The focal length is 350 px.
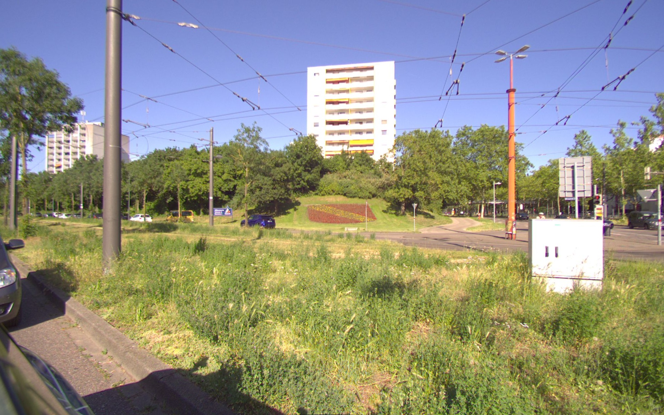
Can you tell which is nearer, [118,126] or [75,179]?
[118,126]

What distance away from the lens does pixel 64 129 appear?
1577 cm

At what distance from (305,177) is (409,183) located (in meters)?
16.6

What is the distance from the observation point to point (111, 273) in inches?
263

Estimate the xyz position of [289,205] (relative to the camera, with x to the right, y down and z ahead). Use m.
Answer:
(-5.63, -0.16, 51.85)

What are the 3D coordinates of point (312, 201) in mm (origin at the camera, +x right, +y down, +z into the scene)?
(-2236, -650, 52705)

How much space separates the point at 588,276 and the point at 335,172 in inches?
2099

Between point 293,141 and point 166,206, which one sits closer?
point 293,141

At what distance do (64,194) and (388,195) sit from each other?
61445mm

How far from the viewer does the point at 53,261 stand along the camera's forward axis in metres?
7.85

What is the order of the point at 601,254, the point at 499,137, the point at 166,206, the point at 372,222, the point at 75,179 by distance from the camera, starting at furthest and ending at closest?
the point at 499,137
the point at 166,206
the point at 75,179
the point at 372,222
the point at 601,254

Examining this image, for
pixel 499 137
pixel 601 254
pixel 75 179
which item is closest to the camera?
pixel 601 254

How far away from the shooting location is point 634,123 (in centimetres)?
3739

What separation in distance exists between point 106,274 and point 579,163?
1350 inches

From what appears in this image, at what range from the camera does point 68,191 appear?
57123 millimetres

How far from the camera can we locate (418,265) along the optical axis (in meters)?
8.83

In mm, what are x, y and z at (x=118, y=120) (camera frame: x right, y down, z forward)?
(-4357, -1747, 7222)

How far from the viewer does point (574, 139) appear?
5413 cm

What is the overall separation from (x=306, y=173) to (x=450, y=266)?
44.3 m

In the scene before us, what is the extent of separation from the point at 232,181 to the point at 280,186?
11.9 metres

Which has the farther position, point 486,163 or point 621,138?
point 486,163

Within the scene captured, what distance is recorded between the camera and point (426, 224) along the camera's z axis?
46.2 metres

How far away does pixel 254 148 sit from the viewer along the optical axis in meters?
24.6
